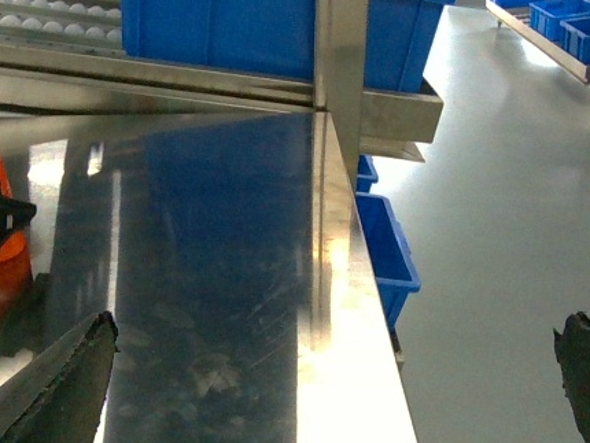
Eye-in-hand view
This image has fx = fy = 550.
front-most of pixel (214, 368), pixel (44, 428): Pixel (44, 428).
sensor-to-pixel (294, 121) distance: 740 mm.
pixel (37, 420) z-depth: 73 mm.
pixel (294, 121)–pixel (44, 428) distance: 686 mm.
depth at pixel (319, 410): 339 mm.
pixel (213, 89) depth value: 794 mm.
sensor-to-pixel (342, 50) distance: 715 mm.
